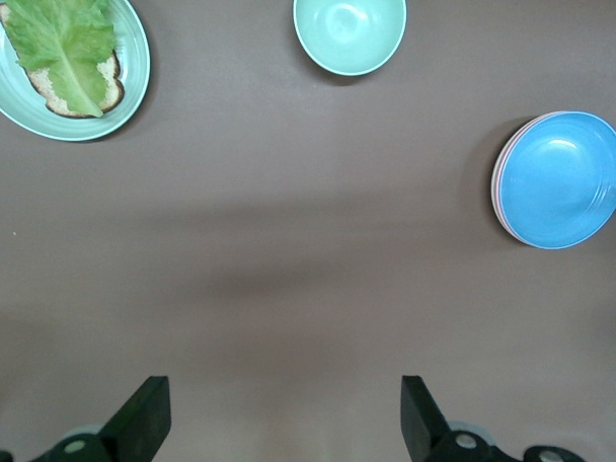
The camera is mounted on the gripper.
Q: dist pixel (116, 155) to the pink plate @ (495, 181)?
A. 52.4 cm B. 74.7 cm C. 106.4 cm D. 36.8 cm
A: A
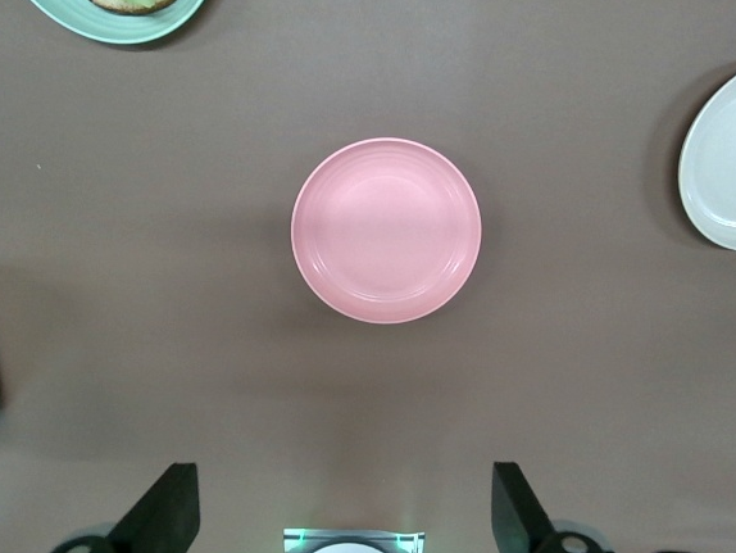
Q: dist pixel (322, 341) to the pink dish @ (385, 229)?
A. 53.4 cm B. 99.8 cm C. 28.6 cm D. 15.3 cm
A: D
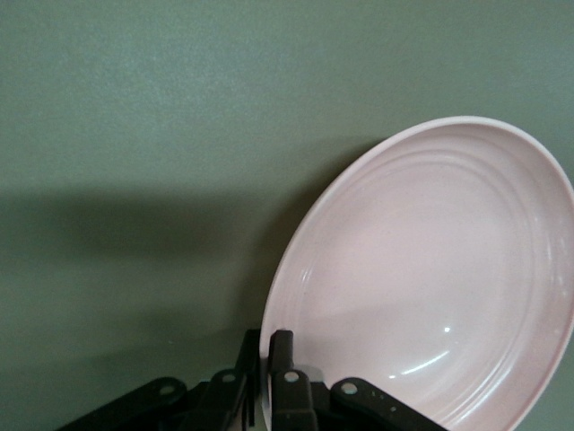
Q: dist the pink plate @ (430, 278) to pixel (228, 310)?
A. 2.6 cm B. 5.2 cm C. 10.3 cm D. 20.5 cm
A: C
